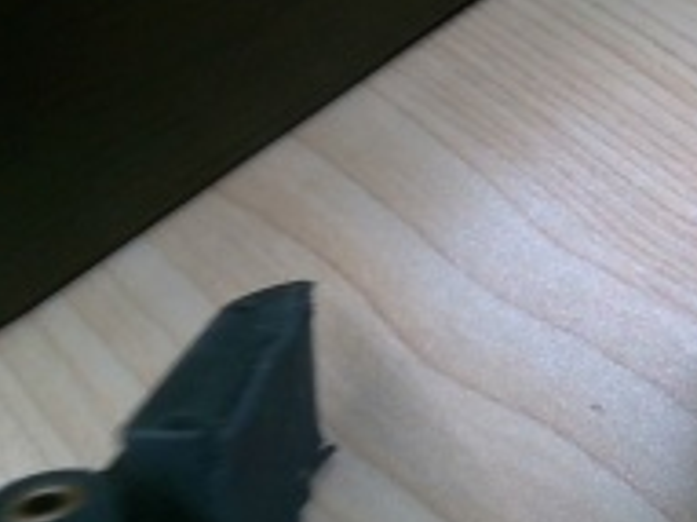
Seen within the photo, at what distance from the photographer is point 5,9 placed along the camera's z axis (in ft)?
0.294

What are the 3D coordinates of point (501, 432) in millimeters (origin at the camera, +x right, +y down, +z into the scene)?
(21, 23, 104)

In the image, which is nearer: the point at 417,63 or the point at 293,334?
the point at 293,334

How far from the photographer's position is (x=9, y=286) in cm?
11.7

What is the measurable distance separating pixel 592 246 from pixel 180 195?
0.063 m

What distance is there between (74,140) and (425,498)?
6.3 cm

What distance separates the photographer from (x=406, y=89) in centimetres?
13.6

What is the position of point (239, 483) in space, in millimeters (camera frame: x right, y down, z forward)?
(-9, 18, 66)

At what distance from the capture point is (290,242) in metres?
0.123

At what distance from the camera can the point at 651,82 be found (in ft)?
0.428

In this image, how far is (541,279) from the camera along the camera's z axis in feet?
0.375

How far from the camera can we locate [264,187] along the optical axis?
5.10 inches

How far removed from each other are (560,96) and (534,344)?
1.83 inches

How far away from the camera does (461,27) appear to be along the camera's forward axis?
0.142 metres

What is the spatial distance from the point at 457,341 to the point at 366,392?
0.015 meters

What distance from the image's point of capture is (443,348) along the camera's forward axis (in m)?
0.111

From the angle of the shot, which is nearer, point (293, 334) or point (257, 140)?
point (293, 334)

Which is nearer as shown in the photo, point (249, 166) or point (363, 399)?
point (363, 399)

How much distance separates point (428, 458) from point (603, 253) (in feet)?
0.132

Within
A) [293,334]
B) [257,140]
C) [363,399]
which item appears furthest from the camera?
[257,140]

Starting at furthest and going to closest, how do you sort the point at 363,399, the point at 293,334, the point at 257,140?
the point at 257,140 → the point at 363,399 → the point at 293,334

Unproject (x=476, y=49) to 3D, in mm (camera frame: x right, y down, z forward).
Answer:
(23, -37, 139)

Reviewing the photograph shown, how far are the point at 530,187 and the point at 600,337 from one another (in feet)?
0.090
